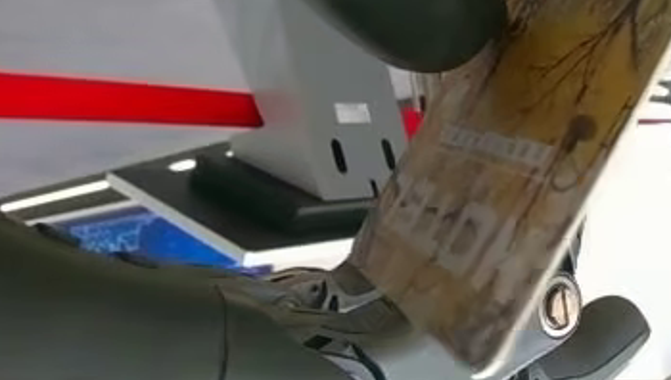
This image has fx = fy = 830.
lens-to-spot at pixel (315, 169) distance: 110.9 centimeters
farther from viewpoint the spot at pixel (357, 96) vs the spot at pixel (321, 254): the spot at pixel (357, 96)
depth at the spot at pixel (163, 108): 107.5 centimeters
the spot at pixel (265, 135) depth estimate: 117.9 centimeters
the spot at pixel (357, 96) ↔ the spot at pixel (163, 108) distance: 27.5 centimeters
